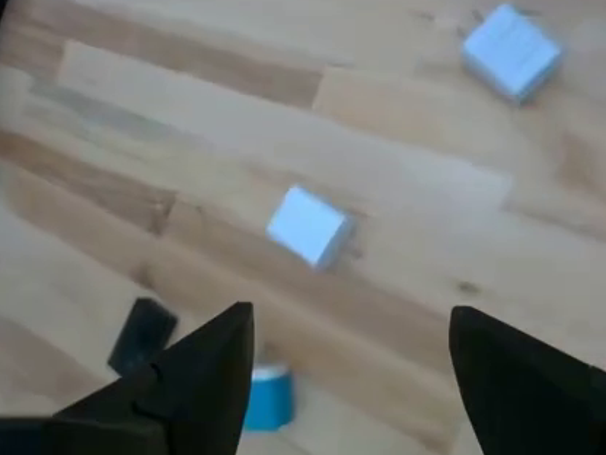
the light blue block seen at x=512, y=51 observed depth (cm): 27.6
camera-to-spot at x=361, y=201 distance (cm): 32.7
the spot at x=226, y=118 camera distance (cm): 37.9
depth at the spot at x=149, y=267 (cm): 39.3
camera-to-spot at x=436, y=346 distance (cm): 29.6
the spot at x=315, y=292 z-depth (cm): 33.2
